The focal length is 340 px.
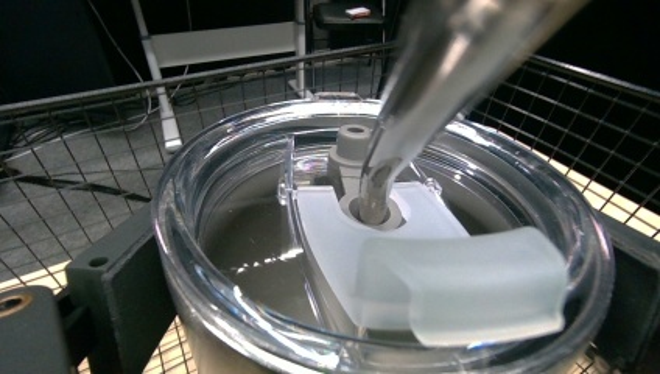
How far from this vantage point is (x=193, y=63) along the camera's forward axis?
1628mm

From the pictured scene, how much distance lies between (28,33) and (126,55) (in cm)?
35.1

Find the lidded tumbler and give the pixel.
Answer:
[374,257]

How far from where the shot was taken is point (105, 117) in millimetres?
1506

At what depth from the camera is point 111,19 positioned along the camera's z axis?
1454mm

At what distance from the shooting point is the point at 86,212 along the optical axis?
1.234m

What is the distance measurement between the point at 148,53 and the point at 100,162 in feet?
1.706

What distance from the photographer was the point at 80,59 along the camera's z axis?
1.297m

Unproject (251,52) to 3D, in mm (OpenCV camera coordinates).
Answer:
(-399, -684, 1705)

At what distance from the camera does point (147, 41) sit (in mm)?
1463

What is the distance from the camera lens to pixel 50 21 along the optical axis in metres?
1.215

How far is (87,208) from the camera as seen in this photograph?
1.251 metres

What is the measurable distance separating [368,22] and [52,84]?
4.735ft

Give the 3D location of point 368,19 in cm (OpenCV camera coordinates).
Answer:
(19.4, -86.0, 172.6)

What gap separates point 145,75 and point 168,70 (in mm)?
110
